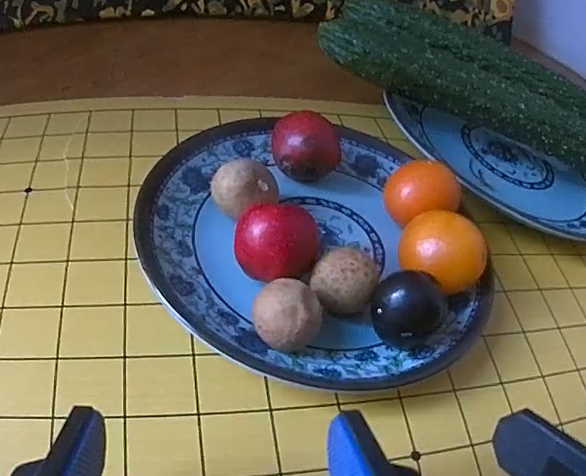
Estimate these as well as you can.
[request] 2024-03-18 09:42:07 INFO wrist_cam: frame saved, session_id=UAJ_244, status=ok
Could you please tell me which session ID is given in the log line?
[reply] The session ID is UAJ_244.
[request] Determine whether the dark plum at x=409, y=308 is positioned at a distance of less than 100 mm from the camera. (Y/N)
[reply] N
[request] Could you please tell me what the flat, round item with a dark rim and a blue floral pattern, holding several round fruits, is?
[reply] It is a plate.
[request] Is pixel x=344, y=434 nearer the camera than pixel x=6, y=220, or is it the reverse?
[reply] pixel x=344, y=434
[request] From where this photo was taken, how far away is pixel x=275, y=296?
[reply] 157 mm
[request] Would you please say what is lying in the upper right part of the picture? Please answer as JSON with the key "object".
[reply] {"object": "long, bumpy green vegetables that look like cucumbers"}
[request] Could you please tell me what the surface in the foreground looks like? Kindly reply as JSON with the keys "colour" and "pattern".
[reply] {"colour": "yellow", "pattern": "grid of dark lines"}
